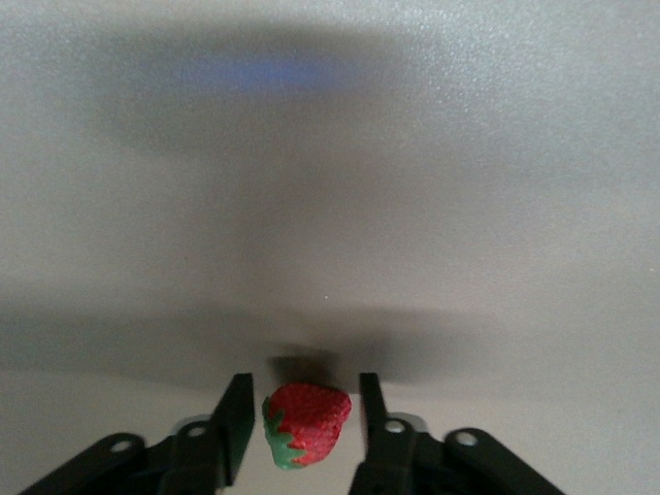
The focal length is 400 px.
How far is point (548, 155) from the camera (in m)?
0.126
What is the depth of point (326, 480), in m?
0.192
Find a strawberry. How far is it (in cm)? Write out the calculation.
Pixel: (305, 415)
Edge pixels: (307, 384), (307, 464)
Size in pixels = 464 - 384 = 80 px
Actual size ≈ 2.8 cm
Distance from the camera = focal length * actual size / size in pixels = 400 * 2.8 / 80 = 14.0 cm
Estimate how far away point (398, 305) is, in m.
0.150
